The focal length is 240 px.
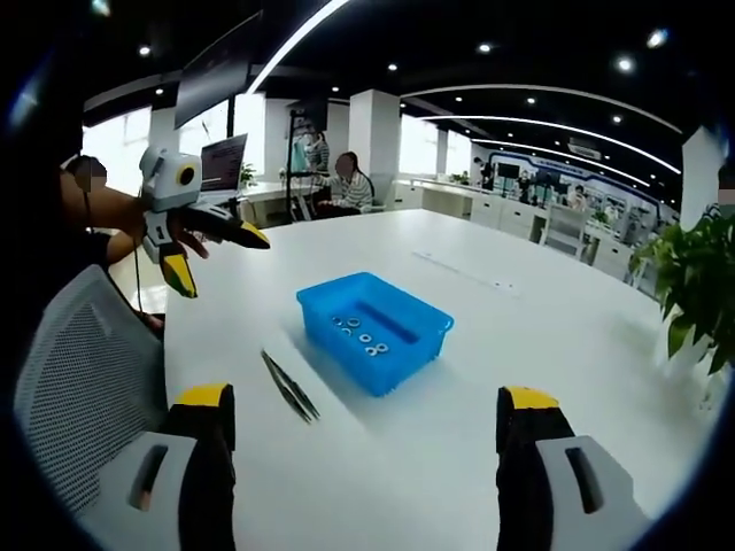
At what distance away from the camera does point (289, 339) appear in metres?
0.302

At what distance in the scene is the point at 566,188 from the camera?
3337mm

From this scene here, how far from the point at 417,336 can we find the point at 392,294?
0.069 m

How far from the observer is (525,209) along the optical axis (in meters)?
2.079

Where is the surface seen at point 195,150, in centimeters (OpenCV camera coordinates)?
(-282.4, -211.3, 277.7)

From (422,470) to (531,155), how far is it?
6762 mm

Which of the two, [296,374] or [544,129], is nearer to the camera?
[296,374]

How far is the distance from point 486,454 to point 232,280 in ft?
1.648

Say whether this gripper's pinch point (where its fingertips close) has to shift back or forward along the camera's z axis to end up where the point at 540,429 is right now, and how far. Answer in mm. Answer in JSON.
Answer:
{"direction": "back", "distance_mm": 68}

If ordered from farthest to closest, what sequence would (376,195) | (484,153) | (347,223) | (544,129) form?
(484,153)
(544,129)
(376,195)
(347,223)

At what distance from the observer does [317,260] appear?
21.74 inches

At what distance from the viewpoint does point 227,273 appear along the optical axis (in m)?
0.465

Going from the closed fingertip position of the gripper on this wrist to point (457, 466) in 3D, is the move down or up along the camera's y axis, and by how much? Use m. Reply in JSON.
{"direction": "down", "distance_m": 0.099}

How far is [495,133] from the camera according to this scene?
188.93 inches

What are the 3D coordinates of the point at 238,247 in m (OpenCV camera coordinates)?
(-0.376, -0.096, 0.621)

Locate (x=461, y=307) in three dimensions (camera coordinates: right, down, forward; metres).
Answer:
(0.158, 0.045, 0.396)

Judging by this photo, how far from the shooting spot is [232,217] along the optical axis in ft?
0.928

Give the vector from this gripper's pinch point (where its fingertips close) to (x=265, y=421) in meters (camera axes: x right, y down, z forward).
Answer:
(-0.102, 0.073, 0.062)

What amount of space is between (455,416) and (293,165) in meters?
2.116

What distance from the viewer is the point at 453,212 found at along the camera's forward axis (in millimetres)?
3467

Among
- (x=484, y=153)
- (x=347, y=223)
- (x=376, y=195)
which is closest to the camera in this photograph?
(x=347, y=223)

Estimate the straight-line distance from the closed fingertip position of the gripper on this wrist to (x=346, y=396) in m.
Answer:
0.120

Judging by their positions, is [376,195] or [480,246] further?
[376,195]

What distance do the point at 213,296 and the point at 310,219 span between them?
221.6 cm

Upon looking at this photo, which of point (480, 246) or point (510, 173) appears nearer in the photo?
point (480, 246)

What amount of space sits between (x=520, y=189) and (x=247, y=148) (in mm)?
5202

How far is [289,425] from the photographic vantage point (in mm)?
189
